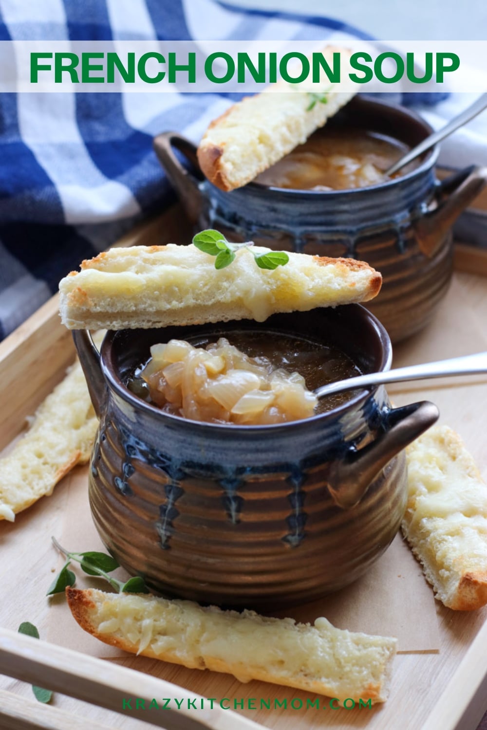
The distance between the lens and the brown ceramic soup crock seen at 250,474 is 48.5 cm.
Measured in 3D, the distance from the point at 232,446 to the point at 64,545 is 12.6 cm.
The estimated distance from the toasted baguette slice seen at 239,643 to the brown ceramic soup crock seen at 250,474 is 6.6 cm.
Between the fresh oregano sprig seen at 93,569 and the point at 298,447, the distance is 11.3 cm.
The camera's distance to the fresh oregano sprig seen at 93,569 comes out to 53.9 cm.
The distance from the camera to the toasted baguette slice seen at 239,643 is 49.5 cm.
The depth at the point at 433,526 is 54.7 cm.
